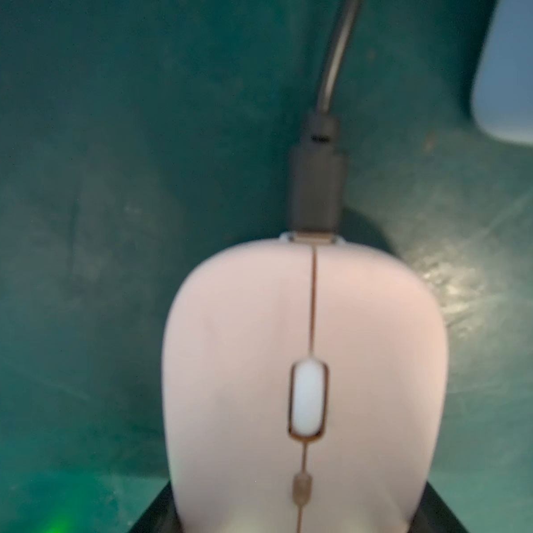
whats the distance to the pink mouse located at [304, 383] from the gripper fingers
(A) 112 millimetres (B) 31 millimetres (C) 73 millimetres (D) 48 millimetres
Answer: (D)
